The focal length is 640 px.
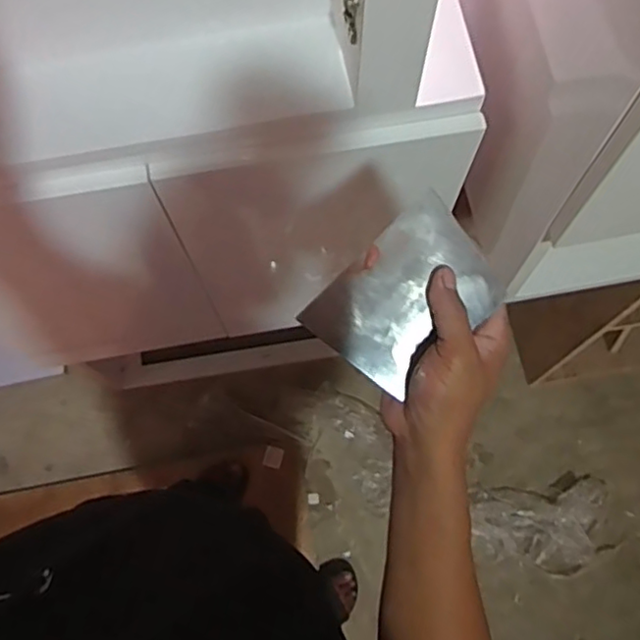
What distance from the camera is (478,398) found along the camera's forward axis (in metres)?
0.402

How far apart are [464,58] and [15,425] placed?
1334mm

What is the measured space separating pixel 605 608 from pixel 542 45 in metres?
1.257

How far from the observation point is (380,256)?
16.38 inches

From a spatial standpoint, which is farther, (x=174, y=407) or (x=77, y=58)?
(x=174, y=407)

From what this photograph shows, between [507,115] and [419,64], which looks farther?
[507,115]

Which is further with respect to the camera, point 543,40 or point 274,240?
point 274,240

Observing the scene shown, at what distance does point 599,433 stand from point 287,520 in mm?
758

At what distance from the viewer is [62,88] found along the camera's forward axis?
660 millimetres

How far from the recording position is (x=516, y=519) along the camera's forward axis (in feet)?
4.692

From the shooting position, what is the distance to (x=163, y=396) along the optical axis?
5.079 feet

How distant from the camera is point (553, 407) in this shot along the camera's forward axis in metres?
1.528

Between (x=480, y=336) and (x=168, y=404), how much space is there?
1241 millimetres

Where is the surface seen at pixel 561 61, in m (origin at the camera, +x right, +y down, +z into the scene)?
(0.244, -0.260, 0.645)

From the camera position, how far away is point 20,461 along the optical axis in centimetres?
149.3

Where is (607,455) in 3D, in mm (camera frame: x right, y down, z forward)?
(659, 312, 1470)

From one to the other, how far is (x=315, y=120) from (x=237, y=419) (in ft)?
3.354

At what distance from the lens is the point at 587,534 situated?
1.395m

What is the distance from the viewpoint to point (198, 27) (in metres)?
0.643

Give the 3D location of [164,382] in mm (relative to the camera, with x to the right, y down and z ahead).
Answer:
(-378, 151, 1555)

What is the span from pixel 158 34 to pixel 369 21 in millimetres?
248

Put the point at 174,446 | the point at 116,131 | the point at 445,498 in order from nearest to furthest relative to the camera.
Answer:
the point at 445,498
the point at 116,131
the point at 174,446

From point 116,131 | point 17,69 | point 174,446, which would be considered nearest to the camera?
point 17,69
